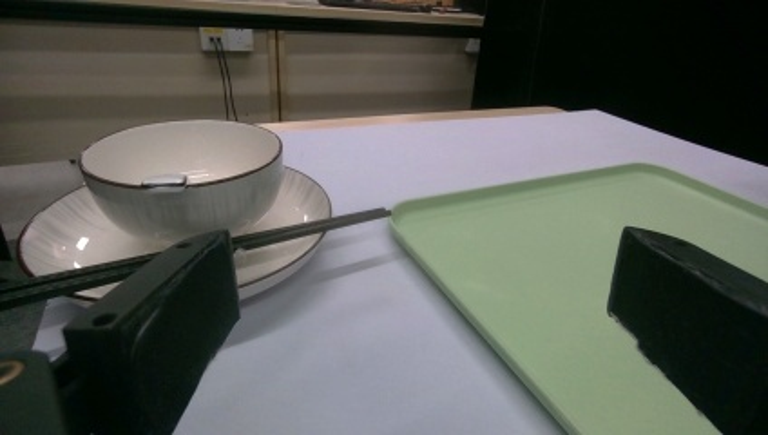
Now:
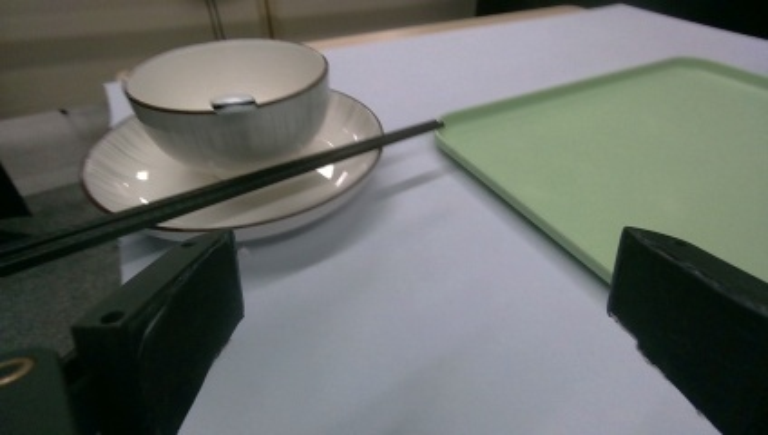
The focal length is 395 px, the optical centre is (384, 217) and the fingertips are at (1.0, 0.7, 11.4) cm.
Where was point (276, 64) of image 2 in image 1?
[239, 143]
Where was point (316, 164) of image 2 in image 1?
[252, 243]
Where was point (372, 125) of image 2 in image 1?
[324, 208]
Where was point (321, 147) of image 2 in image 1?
[268, 226]
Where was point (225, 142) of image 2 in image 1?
[163, 216]
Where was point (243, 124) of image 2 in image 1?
[180, 201]
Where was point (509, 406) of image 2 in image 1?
out of view
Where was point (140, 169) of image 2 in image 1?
[85, 234]
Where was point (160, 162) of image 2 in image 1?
[110, 227]
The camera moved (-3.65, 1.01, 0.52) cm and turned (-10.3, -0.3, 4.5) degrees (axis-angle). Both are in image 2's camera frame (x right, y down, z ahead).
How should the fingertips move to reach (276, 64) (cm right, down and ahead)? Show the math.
Match in image 1: (239, 143)
Lens distortion: small
With the camera's turn undone = (239, 143) rotated by (10.3, 0.3, -4.5) degrees = (226, 79)
Parallax in x = 226 − 276 = -50 px
Pixels from centre = 226 − 384 = -158 px
Depth = (focal length × move right − pixels from centre × move ahead) / parallax = (395 × (-3.65) − (-158) × 0.52) / (-50) = (-1441.75 − (-82.16)) / (-50) = -1359.59 / (-50) = 27.2 cm
Right of the camera ≈ -7.5 cm
Down from the camera ≈ -10.7 cm
Offset = (right, down, depth) − fingertips = (-7.5, -10.7, 27.2) − (1.0, 0.7, 11.4) = (-8.5, -11.4, 15.8) cm
Between the fingers? no
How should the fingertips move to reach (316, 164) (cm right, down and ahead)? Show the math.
Match in image 1: (252, 243)
Lens distortion: small
With the camera's turn undone = (252, 243) rotated by (10.3, 0.3, -4.5) degrees = (254, 182)
Parallax in x = 254 − 316 = -62 px
Pixels from centre = 254 − 384 = -130 px
Depth = (focal length × move right − pixels from centre × move ahead) / parallax = (395 × (-3.65) − (-130) × 0.52) / (-62) = (-1441.75 − (-67.6)) / (-62) = -1374.15 / (-62) = 22.2 cm
Right of the camera = (x − centre x) × depth / focal length = (316 − 384) × 22.2 / 395 = -3.8 cm
Down from the camera = (y − centre y) × depth / focal length = (164 − 217) × 22.2 / 395 = -3.0 cm
Offset = (right, down, depth) − fingertips = (-3.8, -3.0, 22.2) − (1.0, 0.7, 11.4) = (-4.8, -3.7, 10.8) cm
Between the fingers? no
